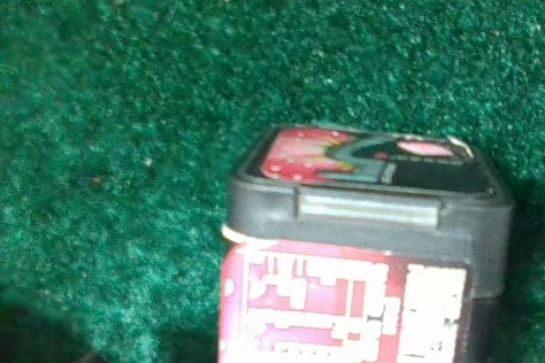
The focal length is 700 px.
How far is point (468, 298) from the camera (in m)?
0.096
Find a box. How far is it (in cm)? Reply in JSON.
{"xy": [362, 276], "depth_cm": 9.5}
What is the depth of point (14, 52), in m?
0.124
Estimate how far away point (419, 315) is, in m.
0.097
